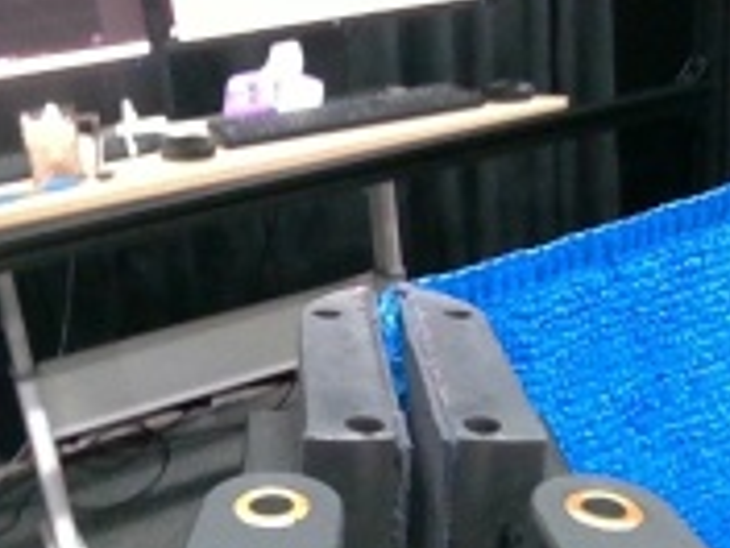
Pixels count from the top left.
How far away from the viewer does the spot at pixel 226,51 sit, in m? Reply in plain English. 1.85 metres, roughly.
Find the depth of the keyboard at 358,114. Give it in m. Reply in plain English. 1.45 metres.
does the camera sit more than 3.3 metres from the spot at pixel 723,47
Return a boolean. False
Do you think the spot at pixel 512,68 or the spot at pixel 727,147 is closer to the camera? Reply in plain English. The spot at pixel 727,147.
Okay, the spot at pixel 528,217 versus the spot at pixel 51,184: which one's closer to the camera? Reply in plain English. The spot at pixel 51,184 is nearer.
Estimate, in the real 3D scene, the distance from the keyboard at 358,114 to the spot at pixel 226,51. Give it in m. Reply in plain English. Straight line: 0.52 metres.
